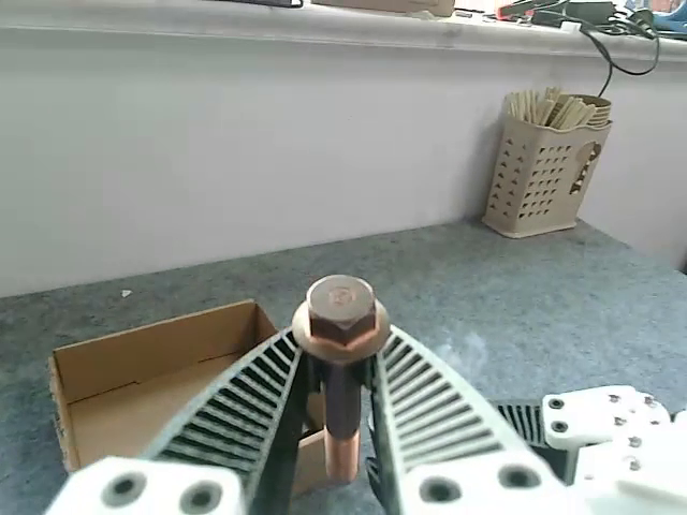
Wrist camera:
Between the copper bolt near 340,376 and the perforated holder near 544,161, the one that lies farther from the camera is the perforated holder.
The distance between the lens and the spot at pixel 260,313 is 410 millimeters.
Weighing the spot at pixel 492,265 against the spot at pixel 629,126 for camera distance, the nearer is the spot at pixel 492,265.
